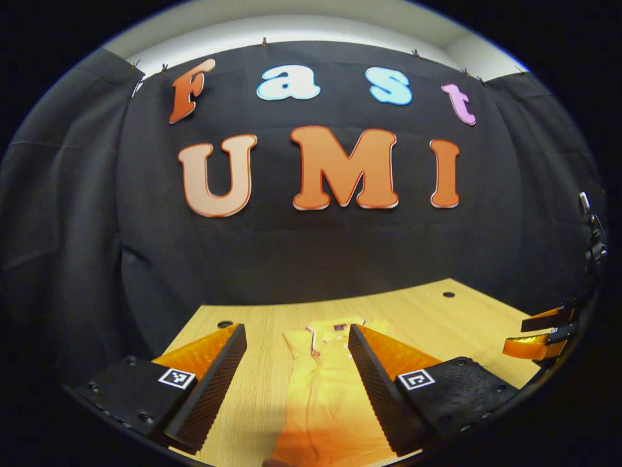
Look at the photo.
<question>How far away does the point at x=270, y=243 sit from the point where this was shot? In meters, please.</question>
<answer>The point at x=270, y=243 sits about 0.727 meters away.</answer>
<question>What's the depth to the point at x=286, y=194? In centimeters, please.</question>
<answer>The depth is 70.4 centimeters.</answer>
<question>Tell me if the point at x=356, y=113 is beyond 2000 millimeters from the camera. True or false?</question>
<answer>false</answer>
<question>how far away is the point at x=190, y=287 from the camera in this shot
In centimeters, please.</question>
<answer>71.2 centimeters from the camera.</answer>
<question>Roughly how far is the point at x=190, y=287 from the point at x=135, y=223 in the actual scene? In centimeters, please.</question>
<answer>Just about 38.9 centimeters.</answer>
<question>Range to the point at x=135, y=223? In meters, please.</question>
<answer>Somewhere near 0.633 meters.</answer>
